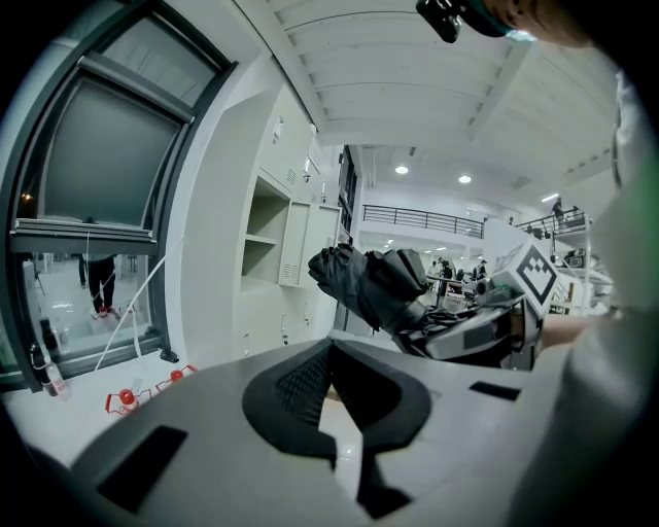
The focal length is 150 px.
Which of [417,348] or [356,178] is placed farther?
[356,178]

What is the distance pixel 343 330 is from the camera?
1.763 metres

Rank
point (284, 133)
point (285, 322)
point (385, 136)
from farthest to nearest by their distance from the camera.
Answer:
point (385, 136) → point (285, 322) → point (284, 133)

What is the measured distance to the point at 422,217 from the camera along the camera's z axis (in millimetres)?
5606

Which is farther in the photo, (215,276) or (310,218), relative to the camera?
(310,218)

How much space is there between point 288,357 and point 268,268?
29.56 inches

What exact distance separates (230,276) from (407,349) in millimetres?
519

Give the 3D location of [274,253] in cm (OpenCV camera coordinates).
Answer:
(-27.5, -4.7, 75.3)

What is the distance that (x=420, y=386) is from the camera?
0.148 feet

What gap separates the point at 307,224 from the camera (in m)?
0.726

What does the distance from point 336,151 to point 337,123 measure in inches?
39.97

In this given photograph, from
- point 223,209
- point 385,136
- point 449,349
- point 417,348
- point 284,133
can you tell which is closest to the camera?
point 449,349

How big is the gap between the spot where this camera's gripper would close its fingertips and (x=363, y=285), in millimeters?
83

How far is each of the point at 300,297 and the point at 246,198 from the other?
678mm

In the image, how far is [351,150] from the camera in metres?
4.596

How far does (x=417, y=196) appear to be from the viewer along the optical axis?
5.511 meters

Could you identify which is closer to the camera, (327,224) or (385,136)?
(327,224)

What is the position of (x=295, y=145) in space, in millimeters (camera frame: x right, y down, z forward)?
(-165, -568, 635)

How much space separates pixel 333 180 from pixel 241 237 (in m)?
1.047

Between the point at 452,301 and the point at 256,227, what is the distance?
404.7cm

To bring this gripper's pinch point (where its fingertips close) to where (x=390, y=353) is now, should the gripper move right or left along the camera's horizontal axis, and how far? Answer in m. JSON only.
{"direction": "right", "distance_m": 0.028}

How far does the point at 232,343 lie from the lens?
0.465 m

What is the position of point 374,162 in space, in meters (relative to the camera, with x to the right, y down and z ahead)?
(1.718, -3.870, 5.203)

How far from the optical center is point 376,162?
5239mm

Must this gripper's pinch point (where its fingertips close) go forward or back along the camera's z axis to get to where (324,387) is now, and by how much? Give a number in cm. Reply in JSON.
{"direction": "back", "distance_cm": 2.2}

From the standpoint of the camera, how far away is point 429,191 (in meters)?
5.399

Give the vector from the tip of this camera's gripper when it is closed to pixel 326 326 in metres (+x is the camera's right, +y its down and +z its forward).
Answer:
(-0.034, 0.642, 1.510)
